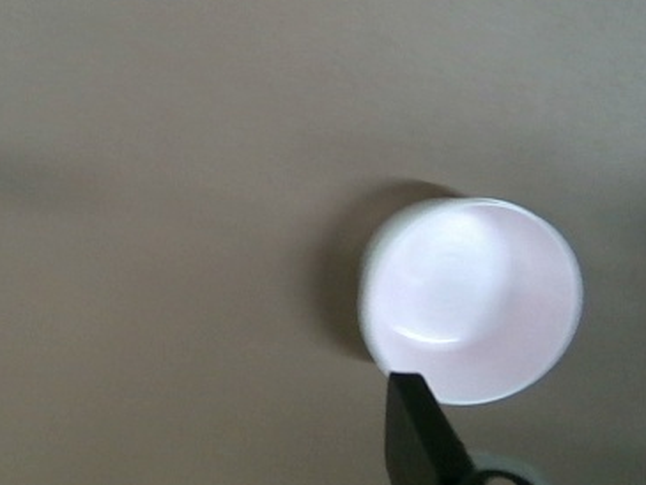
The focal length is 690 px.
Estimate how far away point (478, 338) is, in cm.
40.8
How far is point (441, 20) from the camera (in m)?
0.39
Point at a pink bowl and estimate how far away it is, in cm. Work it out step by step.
Pixel: (473, 298)
Opposite edges: (358, 301), (583, 301)
Size in pixels = 583 - 358 = 225 px
Actual size ≈ 12.9 cm
Depth = focal length * actual size / size in pixels = 690 * 12.9 / 225 = 39.6 cm
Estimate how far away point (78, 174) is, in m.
0.40
